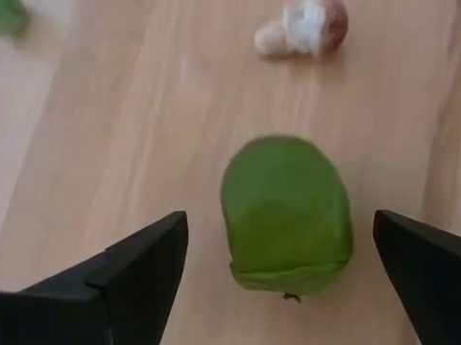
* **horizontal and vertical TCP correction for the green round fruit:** 0.001 m to the right, 0.014 m up
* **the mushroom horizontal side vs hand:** right
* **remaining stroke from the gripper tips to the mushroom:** 0.034 m
